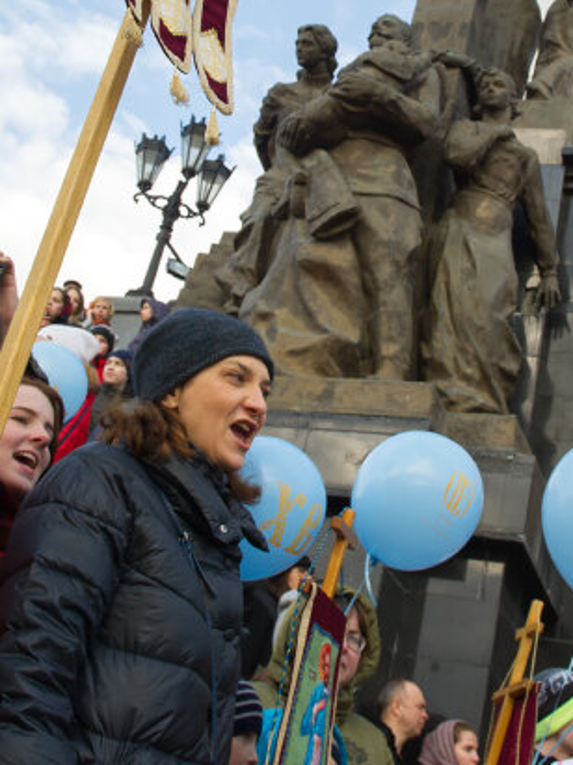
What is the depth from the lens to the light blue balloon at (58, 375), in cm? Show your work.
Edge pixels: (39, 339), (77, 413)
Actual span across the view ~ 29.4 cm
Apparent span = sqrt((77 - 39)**2 + (413 - 339)**2) = 83 px
Focal length ~ 1150 px
Distance = focal length * actual span / apparent span = 1150 * 29.4 / 83 = 407.3 cm
